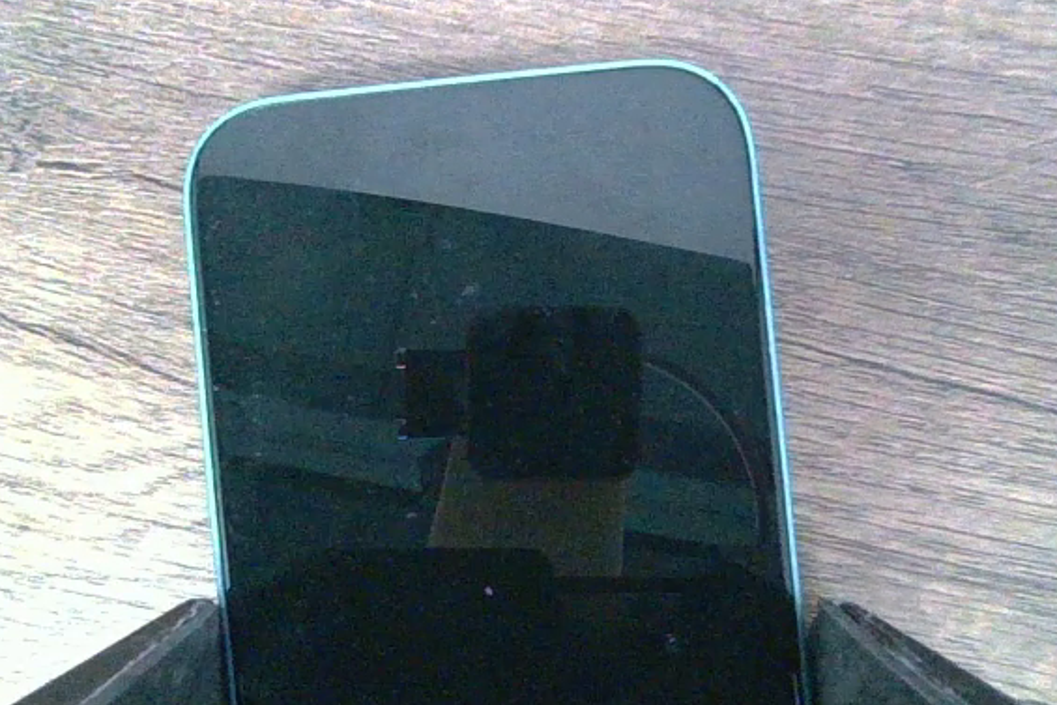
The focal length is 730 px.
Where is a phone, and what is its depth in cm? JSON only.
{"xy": [494, 412], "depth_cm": 8.9}
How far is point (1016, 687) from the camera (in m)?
0.098
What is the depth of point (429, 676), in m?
0.088
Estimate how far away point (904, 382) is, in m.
0.098
